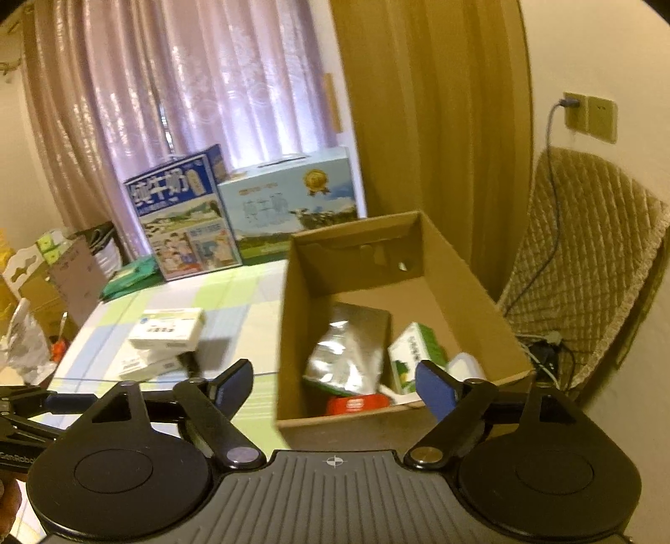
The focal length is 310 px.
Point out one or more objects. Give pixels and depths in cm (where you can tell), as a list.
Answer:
- open cardboard box [473,288]: 32.0 cm
- silver foil pouch [347,347]: 36.8 cm
- quilted chair [586,259]: 50.1 cm
- red packet [356,404]

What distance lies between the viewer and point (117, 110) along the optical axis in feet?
3.803

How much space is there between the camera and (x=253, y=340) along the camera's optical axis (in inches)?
19.68

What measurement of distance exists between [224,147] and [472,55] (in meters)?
1.252

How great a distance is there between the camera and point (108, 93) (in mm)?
1083

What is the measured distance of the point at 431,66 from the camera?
56.8 cm

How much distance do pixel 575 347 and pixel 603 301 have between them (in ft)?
0.462

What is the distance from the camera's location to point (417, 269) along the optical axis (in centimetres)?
53.5

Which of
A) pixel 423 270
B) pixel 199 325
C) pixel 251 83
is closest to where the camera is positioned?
pixel 199 325

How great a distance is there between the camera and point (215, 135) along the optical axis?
1.369 metres

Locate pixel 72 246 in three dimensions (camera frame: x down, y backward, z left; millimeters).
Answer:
(-208, -1101, 1260)

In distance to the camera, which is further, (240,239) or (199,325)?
(240,239)

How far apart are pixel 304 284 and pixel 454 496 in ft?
1.573

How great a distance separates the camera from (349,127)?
736 mm

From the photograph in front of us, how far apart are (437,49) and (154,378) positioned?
2.962 feet

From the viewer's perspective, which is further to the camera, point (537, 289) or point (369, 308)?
point (537, 289)

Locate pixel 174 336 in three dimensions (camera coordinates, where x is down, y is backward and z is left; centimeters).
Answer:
(6.9, -41.5, 23.6)

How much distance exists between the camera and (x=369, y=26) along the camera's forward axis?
20.05 inches
